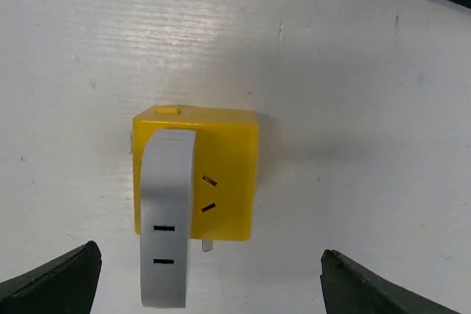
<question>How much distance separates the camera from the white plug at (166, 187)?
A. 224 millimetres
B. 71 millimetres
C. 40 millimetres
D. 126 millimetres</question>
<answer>D.</answer>
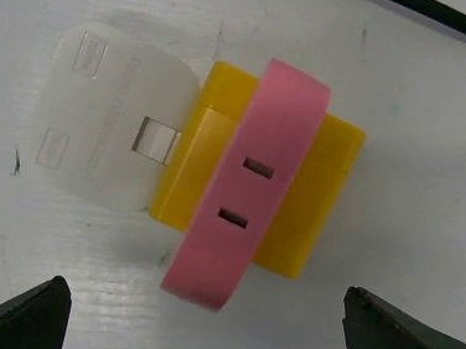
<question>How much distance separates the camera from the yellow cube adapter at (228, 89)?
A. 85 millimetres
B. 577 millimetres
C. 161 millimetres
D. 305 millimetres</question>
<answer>C.</answer>
